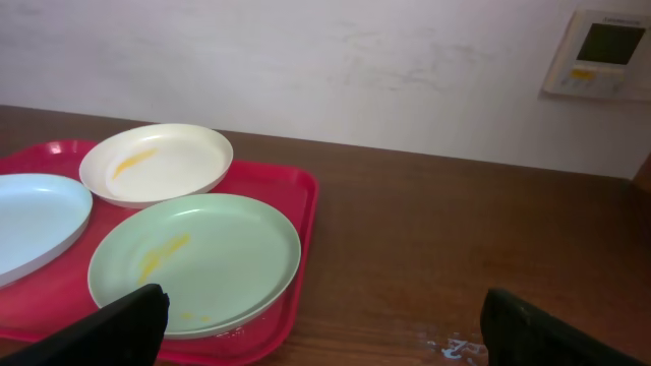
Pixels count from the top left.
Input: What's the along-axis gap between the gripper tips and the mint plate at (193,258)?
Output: 7.7 inches or so.
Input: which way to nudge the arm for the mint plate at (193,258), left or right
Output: Left.
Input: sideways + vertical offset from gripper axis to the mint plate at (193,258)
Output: You'd move 5.1 inches to the left and 5.3 inches down.
